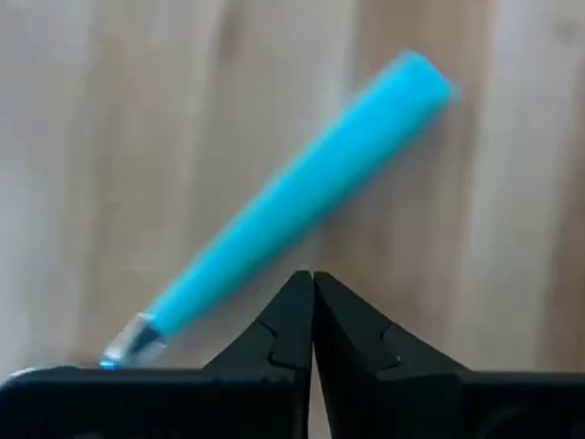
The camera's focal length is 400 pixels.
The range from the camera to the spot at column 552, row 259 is 0.123 m.
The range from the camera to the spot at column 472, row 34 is 0.129 m.
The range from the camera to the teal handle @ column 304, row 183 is 0.117 m.
